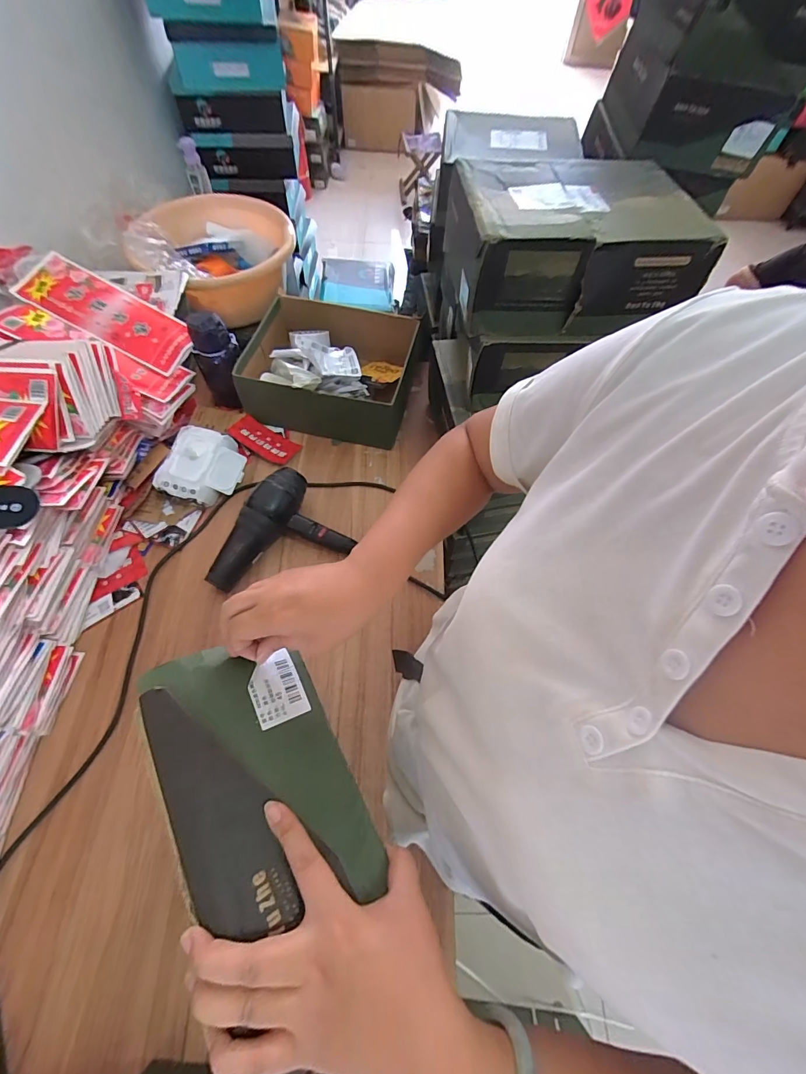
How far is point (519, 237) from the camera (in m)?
0.542
